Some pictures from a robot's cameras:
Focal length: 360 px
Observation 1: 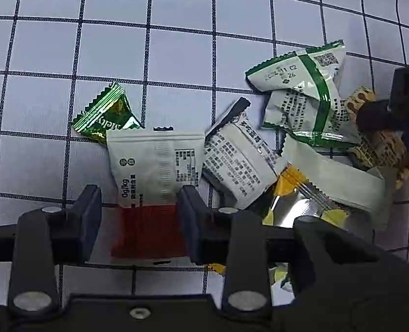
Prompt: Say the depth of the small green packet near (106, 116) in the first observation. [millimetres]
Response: roughly 185 mm

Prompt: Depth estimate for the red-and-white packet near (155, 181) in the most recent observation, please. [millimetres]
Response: roughly 178 mm

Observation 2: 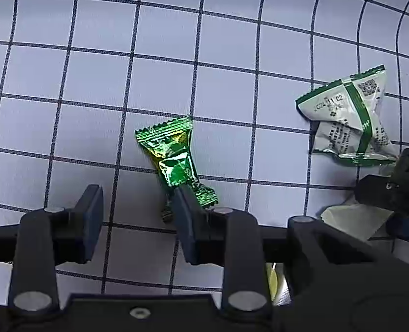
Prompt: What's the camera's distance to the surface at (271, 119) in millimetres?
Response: roughly 234 mm

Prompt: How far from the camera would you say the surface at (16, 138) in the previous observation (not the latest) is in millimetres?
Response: roughly 183 mm

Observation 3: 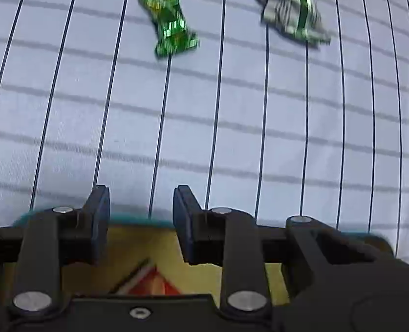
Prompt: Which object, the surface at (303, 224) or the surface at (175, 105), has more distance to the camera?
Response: the surface at (175, 105)

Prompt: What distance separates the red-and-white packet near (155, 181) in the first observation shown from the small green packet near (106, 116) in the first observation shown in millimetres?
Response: roughly 44 mm

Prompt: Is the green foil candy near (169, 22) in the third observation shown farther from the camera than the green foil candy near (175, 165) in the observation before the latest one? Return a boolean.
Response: true

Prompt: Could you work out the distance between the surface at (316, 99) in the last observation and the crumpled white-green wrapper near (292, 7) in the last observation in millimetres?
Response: roughly 81 mm

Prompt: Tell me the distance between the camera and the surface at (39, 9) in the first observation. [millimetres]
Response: roughly 187 mm

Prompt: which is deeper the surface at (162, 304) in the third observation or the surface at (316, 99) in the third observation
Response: the surface at (316, 99) in the third observation

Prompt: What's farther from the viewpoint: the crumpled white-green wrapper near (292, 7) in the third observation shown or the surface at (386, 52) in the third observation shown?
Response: the surface at (386, 52) in the third observation shown

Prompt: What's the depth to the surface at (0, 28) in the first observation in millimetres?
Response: roughly 181 mm

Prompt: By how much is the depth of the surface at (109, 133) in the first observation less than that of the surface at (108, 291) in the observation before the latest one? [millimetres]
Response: 40 mm

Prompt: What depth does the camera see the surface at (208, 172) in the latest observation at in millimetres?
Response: roughly 271 mm

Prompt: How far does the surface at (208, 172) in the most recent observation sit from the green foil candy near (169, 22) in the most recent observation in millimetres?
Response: roughly 115 mm

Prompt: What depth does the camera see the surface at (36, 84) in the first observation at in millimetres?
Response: roughly 187 mm

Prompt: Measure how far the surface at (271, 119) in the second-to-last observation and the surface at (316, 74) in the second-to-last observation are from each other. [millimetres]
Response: roughly 49 mm

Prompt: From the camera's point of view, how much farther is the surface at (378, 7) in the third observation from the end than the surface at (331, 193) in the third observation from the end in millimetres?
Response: roughly 44 mm

